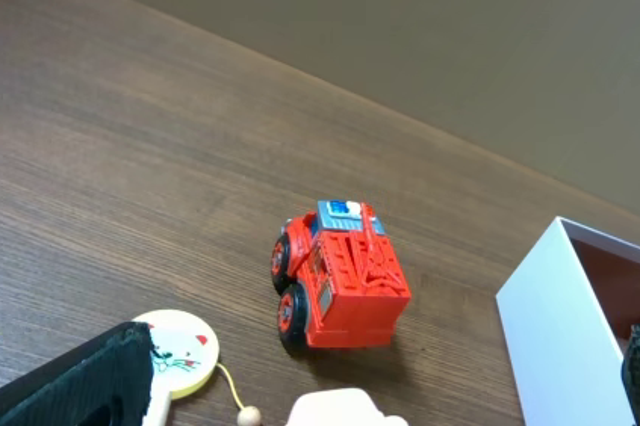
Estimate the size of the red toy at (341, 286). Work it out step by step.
Real size ≈ 8.4 cm
Edge pixels: (341, 201), (341, 346)
Size in pixels = 346 - 201 = 145 px
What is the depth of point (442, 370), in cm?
32.2
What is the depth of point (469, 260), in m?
0.43
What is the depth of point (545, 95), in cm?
60.6
